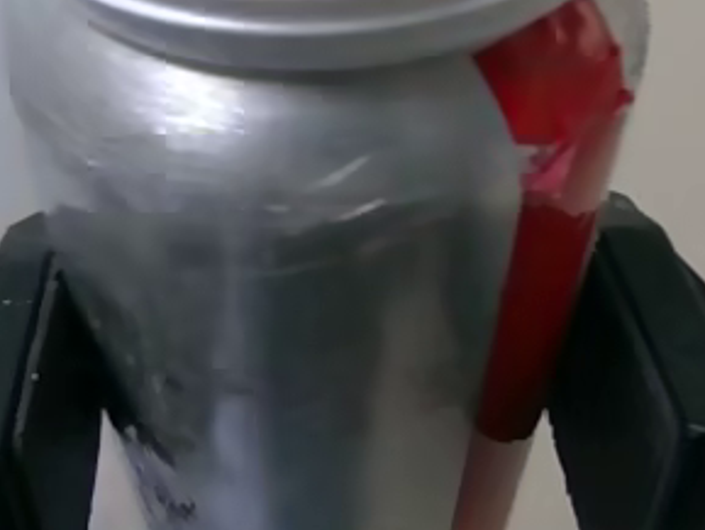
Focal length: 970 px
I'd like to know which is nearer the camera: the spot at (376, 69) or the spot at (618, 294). The spot at (376, 69) sits closer.
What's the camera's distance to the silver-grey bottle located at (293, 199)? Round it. Maybe 3 in.
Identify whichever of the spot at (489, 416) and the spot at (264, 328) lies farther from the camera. The spot at (489, 416) is the farther one.
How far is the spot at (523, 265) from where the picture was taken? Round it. The spot at (523, 265) sits about 3 in away.
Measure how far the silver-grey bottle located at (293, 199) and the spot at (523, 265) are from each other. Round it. Straight line: 1 in.
